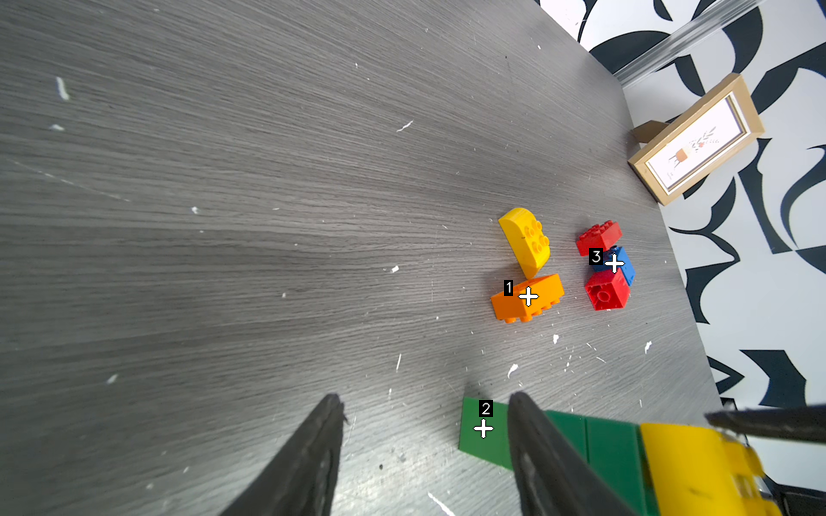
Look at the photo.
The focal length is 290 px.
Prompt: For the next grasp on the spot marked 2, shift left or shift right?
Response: That's right.

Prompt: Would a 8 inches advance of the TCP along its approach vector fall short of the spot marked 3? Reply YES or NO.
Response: YES

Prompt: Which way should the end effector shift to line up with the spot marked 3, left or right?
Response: The answer is right.

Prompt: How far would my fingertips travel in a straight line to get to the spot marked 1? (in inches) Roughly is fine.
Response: It measures 6 inches.

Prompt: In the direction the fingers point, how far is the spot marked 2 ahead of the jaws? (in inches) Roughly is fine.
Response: 2 inches from the fingertips.

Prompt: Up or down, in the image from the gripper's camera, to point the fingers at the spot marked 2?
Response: I'd say down.

